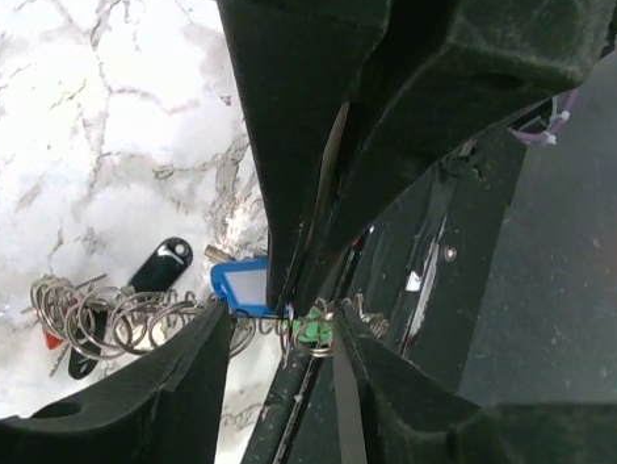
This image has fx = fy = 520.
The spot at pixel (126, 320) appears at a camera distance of 29.2 centimetres.
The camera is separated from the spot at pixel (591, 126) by 53.3 centimetres.
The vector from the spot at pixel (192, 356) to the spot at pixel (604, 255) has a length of 52.5 centimetres.
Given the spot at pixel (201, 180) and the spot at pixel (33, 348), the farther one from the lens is the spot at pixel (201, 180).
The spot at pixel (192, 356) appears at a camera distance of 10.0 centimetres.
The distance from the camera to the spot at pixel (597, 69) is 55.2 centimetres.
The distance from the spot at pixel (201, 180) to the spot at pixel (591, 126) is 41.9 centimetres.
